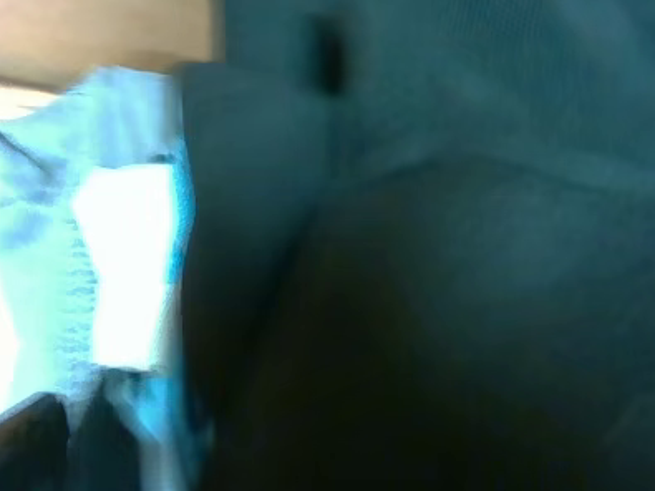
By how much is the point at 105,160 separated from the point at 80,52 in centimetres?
12.6

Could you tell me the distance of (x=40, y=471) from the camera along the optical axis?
3.17 inches

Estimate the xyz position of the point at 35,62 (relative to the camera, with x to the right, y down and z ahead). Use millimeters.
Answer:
(-169, -106, 292)

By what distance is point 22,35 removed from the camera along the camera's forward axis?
0.883ft

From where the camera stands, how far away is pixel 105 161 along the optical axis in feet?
0.644

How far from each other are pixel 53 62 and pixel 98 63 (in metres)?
0.026

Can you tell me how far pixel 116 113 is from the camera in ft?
0.676

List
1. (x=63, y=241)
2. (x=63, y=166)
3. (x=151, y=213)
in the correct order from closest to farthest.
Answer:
(x=151, y=213)
(x=63, y=241)
(x=63, y=166)

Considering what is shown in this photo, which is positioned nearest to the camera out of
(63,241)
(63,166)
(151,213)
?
(151,213)

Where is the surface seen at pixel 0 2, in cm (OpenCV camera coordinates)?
(-16.0, -11.9, 24.3)

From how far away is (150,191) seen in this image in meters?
0.161

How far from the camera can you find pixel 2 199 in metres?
0.209

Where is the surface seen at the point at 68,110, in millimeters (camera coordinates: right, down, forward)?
(-110, -57, 216)

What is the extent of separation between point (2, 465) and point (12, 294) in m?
0.170

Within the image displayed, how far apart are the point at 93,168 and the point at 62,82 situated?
14.9 centimetres

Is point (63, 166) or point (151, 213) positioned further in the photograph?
point (63, 166)

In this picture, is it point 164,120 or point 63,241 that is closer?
point 63,241

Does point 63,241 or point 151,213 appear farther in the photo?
point 63,241

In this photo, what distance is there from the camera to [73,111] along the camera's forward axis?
0.695 ft

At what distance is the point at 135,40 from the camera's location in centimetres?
27.7

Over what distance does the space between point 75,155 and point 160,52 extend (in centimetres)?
11.5

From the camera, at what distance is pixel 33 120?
0.703ft
